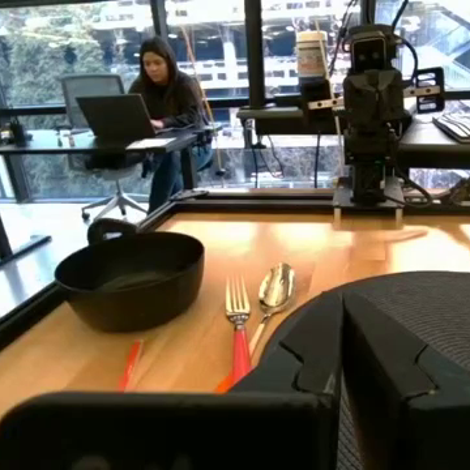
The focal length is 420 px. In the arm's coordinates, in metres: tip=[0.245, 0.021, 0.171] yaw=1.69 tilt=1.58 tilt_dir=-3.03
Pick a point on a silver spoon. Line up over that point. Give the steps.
Silver spoon: at (278, 282)
Where the gripper would land: below the image
Error right in the image ≈ -0.031 m
Error up in the image ≈ 0.361 m
Image right, in the arm's axes = (cos(yaw), sin(yaw)) = (cos(1.69), sin(1.69)) = (-0.119, 0.993)
Image up, in the arm's axes = (-sin(yaw), cos(yaw)) = (-0.993, -0.119)
Move = error right × image right + error up × image up = -0.031 × (-0.119, 0.993) + 0.361 × (-0.993, -0.119) = (-0.355, -0.074) m
Target = tip + move = (0.245, 0.021) + (-0.355, -0.074) = (-0.110, -0.053) m
Distance to move = √((-0.355)² + (-0.074)²) = 0.363 m
Lined up to begin with (within 0.02 m)? 0.363 ≥ 0.02, so no
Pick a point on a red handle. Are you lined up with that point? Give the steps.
Red handle: at (240, 341)
Where the gripper would land: below the image
Error right in the image ≈ -0.065 m
Error up in the image ≈ 0.263 m
Image right, in the arm's axes = (cos(yaw), sin(yaw)) = (cos(1.69), sin(1.69)) = (-0.119, 0.993)
Image up, in the arm's axes = (-sin(yaw), cos(yaw)) = (-0.993, -0.119)
Move = error right × image right + error up × image up = -0.065 × (-0.119, 0.993) + 0.263 × (-0.993, -0.119) = (-0.253, -0.096) m
Target = tip + move = (0.245, 0.021) + (-0.253, -0.096) = (-0.008, -0.075) m
Distance to move = √((-0.253)² + (-0.096)²) = 0.271 m
Lined up (within 0.02 m)? 0.271 ≥ 0.02, so no
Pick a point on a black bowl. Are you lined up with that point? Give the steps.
Black bowl: at (122, 295)
Where the gripper would land: below the image
Error right in the image ≈ -0.182 m
Error up in the image ≈ 0.278 m
Image right, in the arm's axes = (cos(yaw), sin(yaw)) = (cos(1.69), sin(1.69)) = (-0.119, 0.993)
Image up, in the arm's axes = (-sin(yaw), cos(yaw)) = (-0.993, -0.119)
Move = error right × image right + error up × image up = -0.182 × (-0.119, 0.993) + 0.278 × (-0.993, -0.119) = (-0.254, -0.214) m
Target = tip + move = (0.245, 0.021) + (-0.254, -0.214) = (-0.009, -0.193) m
Distance to move = √((-0.254)² + (-0.214)²) = 0.332 m
Lined up (within 0.02 m)? 0.332 ≥ 0.02, so no
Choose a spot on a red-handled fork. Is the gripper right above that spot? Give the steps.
Red-handled fork: at (236, 304)
Where the gripper would land: below the image
Error right in the image ≈ -0.079 m
Error up in the image ≈ 0.336 m
Image right, in the arm's axes = (cos(yaw), sin(yaw)) = (cos(1.69), sin(1.69)) = (-0.119, 0.993)
Image up, in the arm's axes = (-sin(yaw), cos(yaw)) = (-0.993, -0.119)
Move = error right × image right + error up × image up = -0.079 × (-0.119, 0.993) + 0.336 × (-0.993, -0.119) = (-0.324, -0.118) m
Target = tip + move = (0.245, 0.021) + (-0.324, -0.118) = (-0.079, -0.097) m
Distance to move = √((-0.324)² + (-0.118)²) = 0.345 m
Lined up (within 0.02 m)? 0.345 ≥ 0.02, so no
